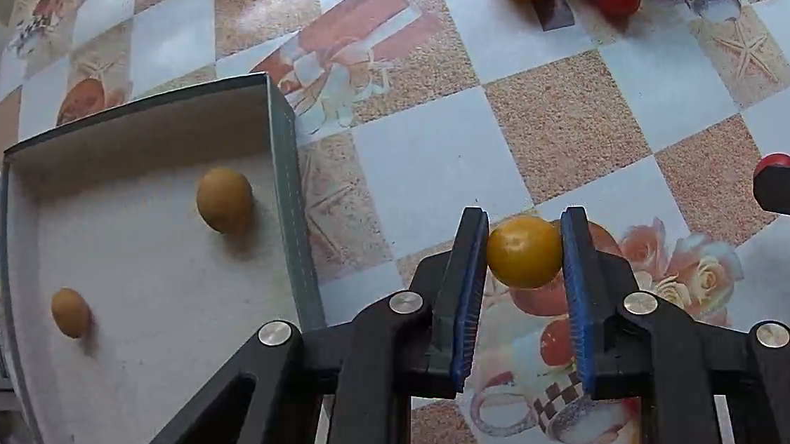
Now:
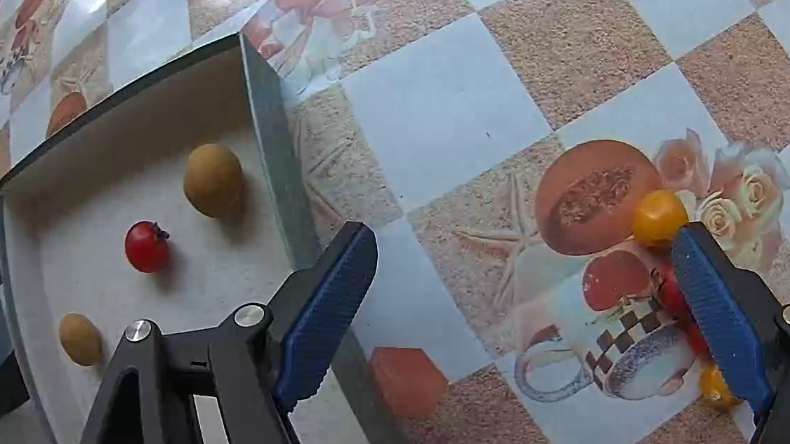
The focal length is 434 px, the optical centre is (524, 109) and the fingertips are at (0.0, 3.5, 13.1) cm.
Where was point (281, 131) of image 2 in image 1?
[293, 168]
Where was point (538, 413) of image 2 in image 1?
out of view
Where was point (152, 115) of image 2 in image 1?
[172, 126]
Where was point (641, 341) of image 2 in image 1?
[585, 396]
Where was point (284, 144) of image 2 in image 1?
[294, 180]
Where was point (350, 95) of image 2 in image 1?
[358, 143]
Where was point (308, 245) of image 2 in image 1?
[305, 271]
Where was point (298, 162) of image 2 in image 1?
[304, 197]
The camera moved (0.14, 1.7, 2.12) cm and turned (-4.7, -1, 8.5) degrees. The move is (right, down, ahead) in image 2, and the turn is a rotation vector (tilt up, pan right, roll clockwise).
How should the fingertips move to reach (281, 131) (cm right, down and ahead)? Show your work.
In image 1: (293, 168)
Lens distortion: too large to triangulate
Depth by eye ≈ 14.8 cm
Right of the camera ≈ -9.4 cm
Down from the camera ≈ 0.8 cm
Offset = (right, down, depth) − fingertips = (-9.4, 0.8, 14.8) − (0.0, 3.5, 13.1) = (-9.4, -2.7, 1.7) cm
Between the fingers? no
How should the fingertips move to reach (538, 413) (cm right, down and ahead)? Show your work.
In image 1: out of view, so can't triangulate
Depth by eye ≈ 13.3 cm
Right of the camera ≈ 0.5 cm
Down from the camera ≈ 11.4 cm
Offset = (right, down, depth) − fingertips = (0.5, 11.4, 13.3) − (0.0, 3.5, 13.1) = (0.5, 7.9, 0.2) cm
Between the fingers? no
